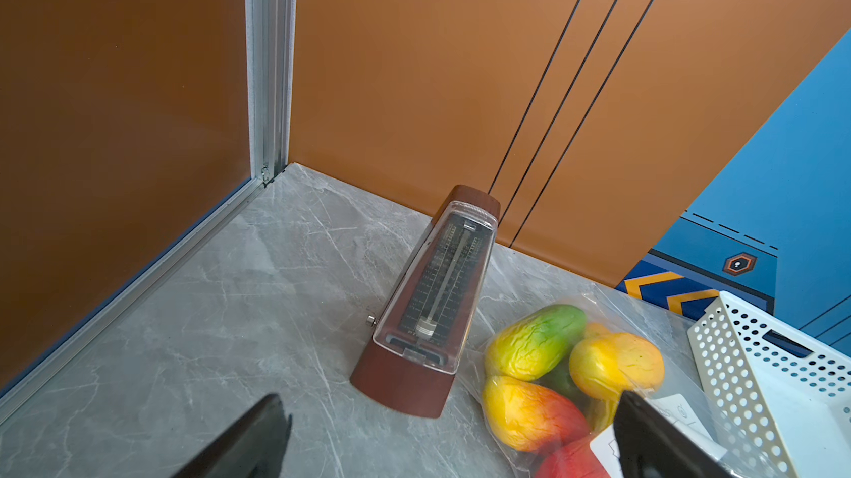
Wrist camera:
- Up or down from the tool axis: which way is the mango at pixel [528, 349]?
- down
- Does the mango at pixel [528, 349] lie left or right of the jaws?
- right
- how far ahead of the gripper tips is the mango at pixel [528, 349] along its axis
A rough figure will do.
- 18 cm
